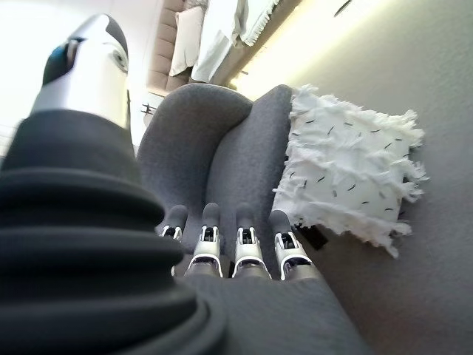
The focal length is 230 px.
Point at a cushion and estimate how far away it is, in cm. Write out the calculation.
Position in the image: (349, 164)
Edge pixels: (336, 233), (366, 110)
Size in the image = sqrt((366 - 336)**2 + (233 - 110)**2) = 127 px
True size ~ 35.5 cm
Depth = focal length * true size / size in the image = 230 * 35.5 / 127 = 64.3 cm
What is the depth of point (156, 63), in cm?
257.7
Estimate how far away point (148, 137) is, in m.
1.227
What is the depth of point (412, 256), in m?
0.641
